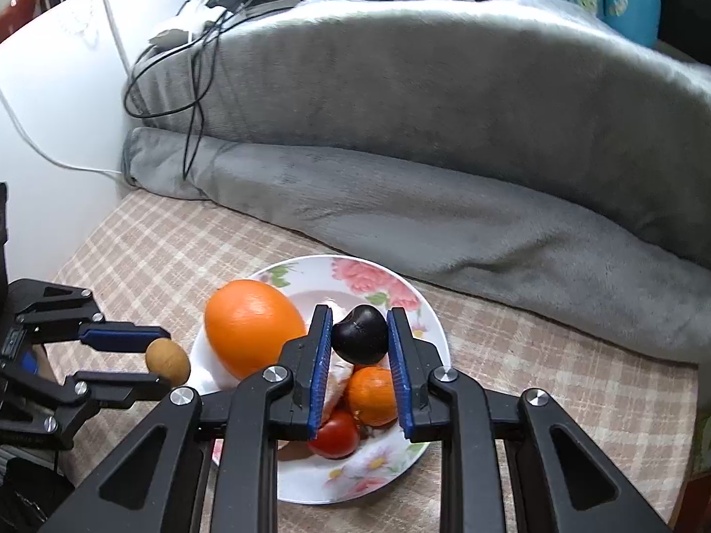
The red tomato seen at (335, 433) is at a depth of 14.4 cm.
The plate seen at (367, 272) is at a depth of 22.7 cm.
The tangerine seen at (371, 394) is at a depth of 15.2 cm.
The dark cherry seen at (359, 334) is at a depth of 10.9 cm.
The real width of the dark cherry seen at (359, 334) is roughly 2.2 cm.
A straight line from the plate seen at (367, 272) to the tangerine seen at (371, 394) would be 9.6 cm long.
